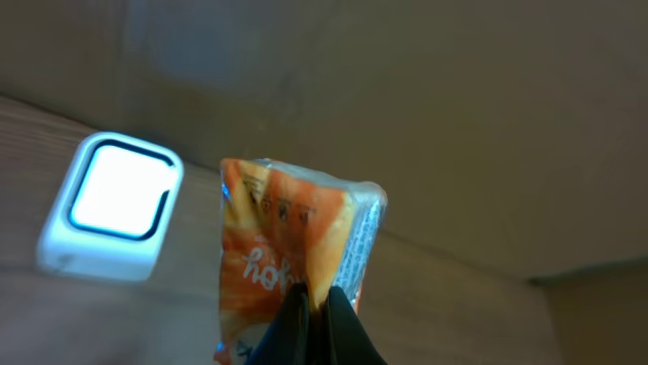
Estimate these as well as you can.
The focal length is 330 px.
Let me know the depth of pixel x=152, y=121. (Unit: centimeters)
39.5 centimeters
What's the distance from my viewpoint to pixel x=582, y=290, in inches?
24.9 inches
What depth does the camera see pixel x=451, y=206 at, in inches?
19.1 inches
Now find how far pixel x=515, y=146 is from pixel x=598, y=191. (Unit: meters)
0.157 meters
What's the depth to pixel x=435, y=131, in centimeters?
36.4 centimeters
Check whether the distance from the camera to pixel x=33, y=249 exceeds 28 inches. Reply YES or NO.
NO
